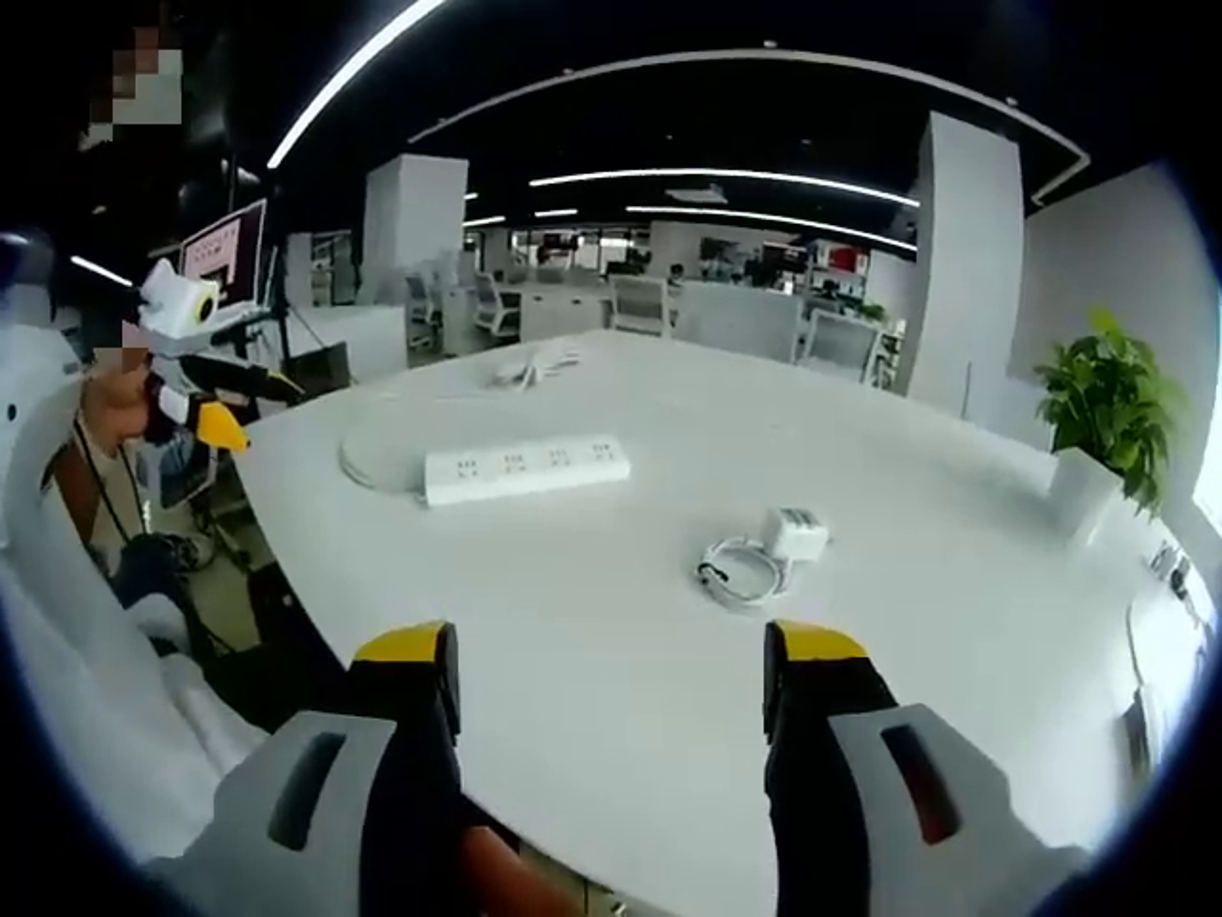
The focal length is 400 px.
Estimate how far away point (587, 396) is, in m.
0.650
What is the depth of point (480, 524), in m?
0.331
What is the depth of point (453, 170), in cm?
360.6
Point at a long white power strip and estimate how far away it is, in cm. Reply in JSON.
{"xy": [537, 467], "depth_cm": 37.8}
